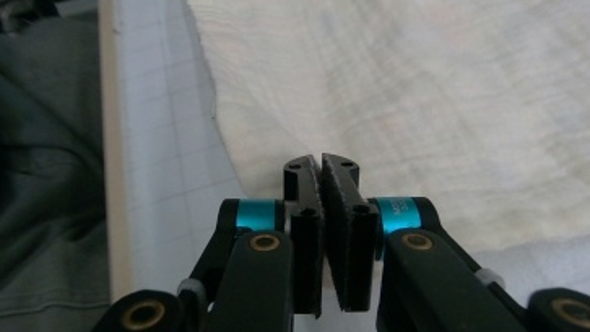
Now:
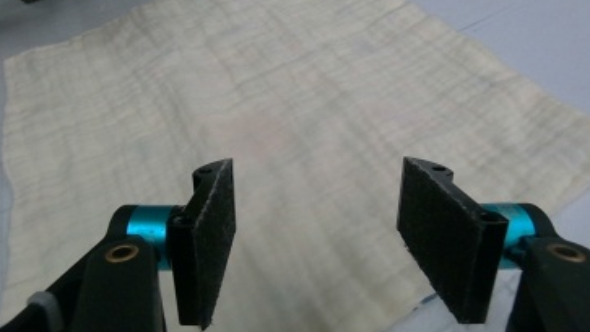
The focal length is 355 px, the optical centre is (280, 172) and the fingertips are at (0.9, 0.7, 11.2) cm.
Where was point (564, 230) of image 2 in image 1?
out of view
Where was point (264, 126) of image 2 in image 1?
[454, 21]
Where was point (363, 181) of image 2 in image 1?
[577, 92]
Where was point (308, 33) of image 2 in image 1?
out of view
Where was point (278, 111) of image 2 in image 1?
[469, 9]
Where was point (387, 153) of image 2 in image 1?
out of view
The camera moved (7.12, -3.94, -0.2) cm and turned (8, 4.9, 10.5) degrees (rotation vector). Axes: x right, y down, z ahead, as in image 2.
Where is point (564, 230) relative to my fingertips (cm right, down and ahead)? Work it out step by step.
In image 1: out of view, so can't triangulate
Depth by eye ~ 14.6 cm
Right of the camera = (x - centre x) * depth / focal length = (564 - 280) * 14.6 / 355 = 11.7 cm
Down from the camera = (y - centre y) * depth / focal length = (230 - 172) * 14.6 / 355 = 2.4 cm
From the fingertips = (right, down, depth) - fingertips = (11.7, 2.4, 14.6) - (0.9, 0.7, 11.2) = (10.8, 1.7, 3.4) cm
Between the fingers? no
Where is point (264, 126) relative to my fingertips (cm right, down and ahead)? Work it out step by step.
In image 1: (454, 21)
Lens distortion: small
With the camera's turn undone = (454, 21) rotated by (-8, -4.9, -10.5) degrees = (387, 57)
Shift in x = 387 - 264 = 123 px
Pixels from centre = 387 - 280 = 107 px
Depth = (focal length * move right - pixels from centre * move ahead) / shift = (355 * 7.12 - 107 * (-0.2)) / 123 = (2527.6 - (-21.4)) / 123 = 2549 / 123 = 20.7 cm
Right of the camera = (x - centre x) * depth / focal length = (264 - 280) * 20.7 / 355 = -0.9 cm
Down from the camera = (y - centre y) * depth / focal length = (126 - 172) * 20.7 / 355 = -2.7 cm
From the fingertips = (right, down, depth) - fingertips = (-0.9, -2.7, 20.7) - (0.9, 0.7, 11.2) = (-1.8, -3.4, 9.5) cm
Between the fingers? no
